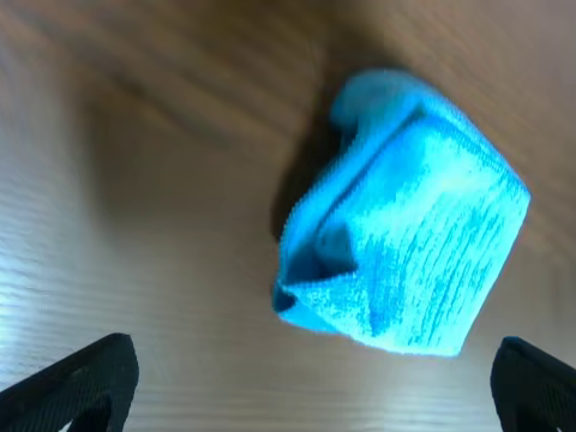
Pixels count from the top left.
The side offset from the fingertips to the blue cloth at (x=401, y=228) works out to 49 millimeters to the right.
Seen from the camera, the blue cloth lies at a depth of 205 millimeters.
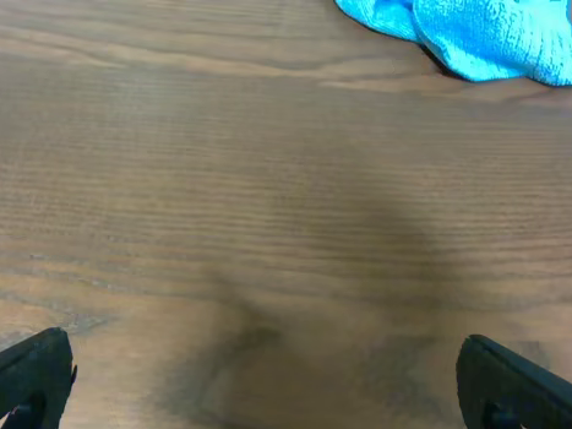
The side offset from the fingertips to the blue cloth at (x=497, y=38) works out to 171 millimeters to the right.
Seen from the camera, the blue cloth lies at a depth of 287 millimeters.
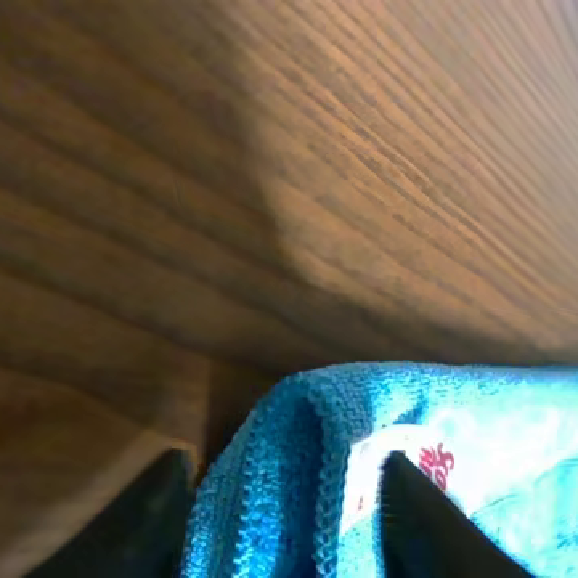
The side offset from the fingertips to the blue cloth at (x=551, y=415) works out to 105 millimeters to the right.
Seen from the camera, the blue cloth lies at a depth of 199 millimeters.
